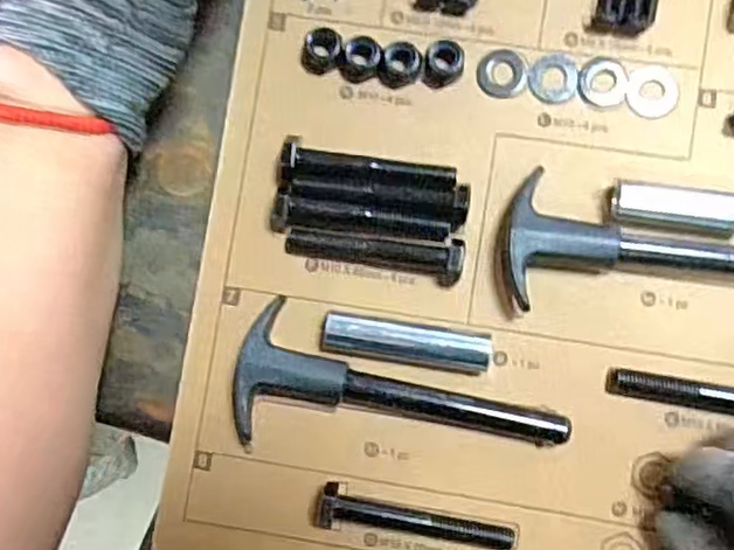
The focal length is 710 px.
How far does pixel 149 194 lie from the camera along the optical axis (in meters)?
0.306

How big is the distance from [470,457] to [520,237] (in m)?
0.089

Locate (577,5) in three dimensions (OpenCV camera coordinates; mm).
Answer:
(87, -111, 296)

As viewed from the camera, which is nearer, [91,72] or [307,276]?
[91,72]

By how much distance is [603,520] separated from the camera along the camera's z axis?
276 millimetres

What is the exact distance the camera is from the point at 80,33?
242mm

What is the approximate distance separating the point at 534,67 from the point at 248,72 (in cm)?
11.9

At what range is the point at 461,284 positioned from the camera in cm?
28.9

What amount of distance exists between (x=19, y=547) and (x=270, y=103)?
19.7 centimetres

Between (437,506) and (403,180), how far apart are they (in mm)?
130

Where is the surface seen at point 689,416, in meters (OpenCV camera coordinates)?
(0.126, 0.055, 0.276)

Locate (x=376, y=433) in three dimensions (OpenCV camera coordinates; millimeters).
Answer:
(4, 65, 287)

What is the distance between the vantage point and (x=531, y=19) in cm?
29.7

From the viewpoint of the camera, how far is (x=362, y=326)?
27.9 centimetres

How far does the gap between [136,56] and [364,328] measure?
129mm

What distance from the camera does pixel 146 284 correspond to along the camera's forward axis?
30.5cm

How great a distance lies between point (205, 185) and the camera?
0.999 ft

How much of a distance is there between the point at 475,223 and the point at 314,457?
0.379ft

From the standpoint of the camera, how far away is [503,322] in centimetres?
28.7

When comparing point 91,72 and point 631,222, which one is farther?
point 631,222
